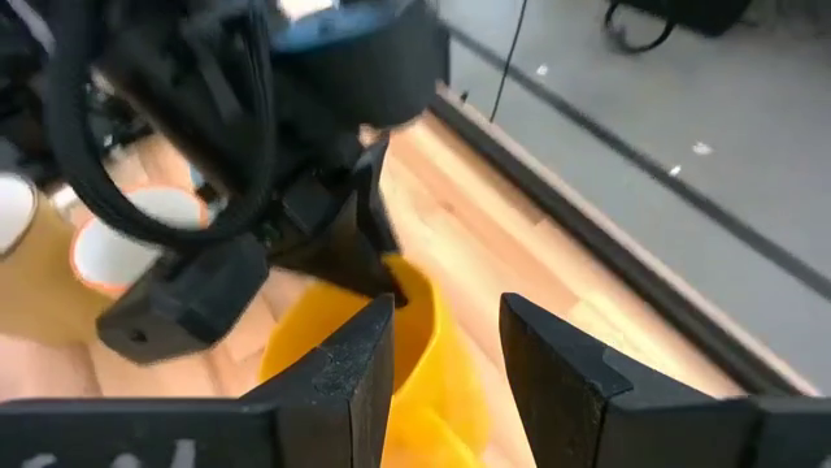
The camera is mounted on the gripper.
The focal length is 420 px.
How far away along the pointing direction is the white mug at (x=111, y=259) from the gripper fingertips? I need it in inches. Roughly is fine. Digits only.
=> 6
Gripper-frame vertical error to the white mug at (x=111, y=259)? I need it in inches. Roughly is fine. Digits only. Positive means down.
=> 2
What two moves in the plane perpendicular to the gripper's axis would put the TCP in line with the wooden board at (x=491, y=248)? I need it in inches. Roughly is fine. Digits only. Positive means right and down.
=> 2, 3
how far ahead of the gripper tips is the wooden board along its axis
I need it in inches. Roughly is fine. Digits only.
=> 10
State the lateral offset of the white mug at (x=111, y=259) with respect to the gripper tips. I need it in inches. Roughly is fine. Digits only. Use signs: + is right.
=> -8
